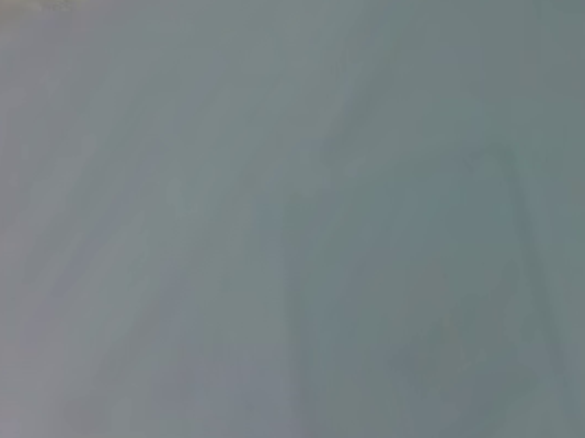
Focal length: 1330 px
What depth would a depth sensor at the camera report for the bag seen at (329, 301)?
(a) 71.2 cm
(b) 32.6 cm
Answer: (b)
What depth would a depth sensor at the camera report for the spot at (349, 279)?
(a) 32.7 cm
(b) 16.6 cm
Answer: (a)
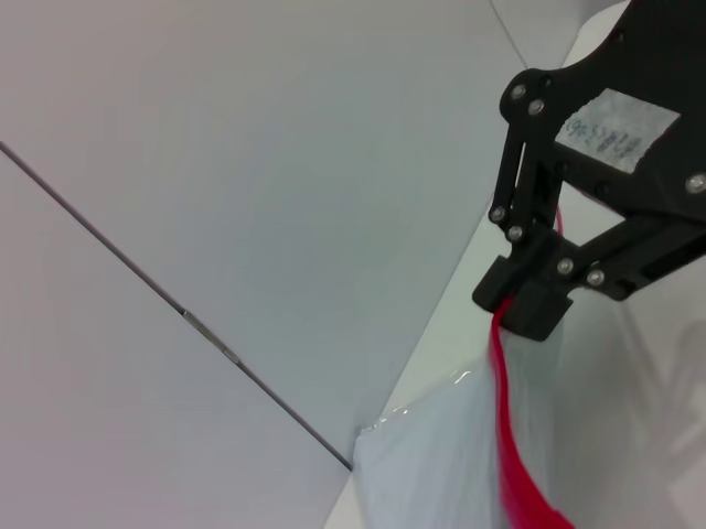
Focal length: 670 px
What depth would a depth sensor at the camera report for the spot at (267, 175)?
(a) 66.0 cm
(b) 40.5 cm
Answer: (b)
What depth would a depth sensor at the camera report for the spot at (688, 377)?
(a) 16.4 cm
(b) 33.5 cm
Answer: (b)
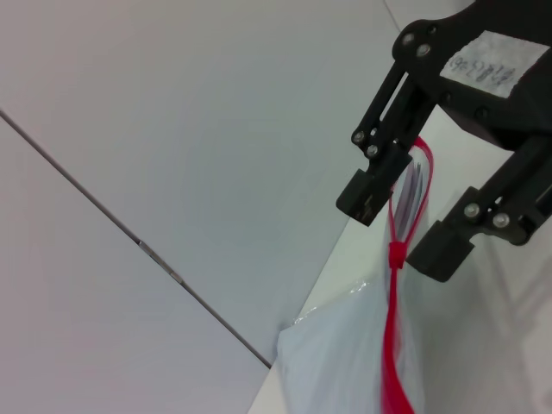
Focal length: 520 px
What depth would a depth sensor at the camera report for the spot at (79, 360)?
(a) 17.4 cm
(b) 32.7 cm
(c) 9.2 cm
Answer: (b)
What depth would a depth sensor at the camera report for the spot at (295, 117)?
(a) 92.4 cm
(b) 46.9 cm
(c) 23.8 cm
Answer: (b)
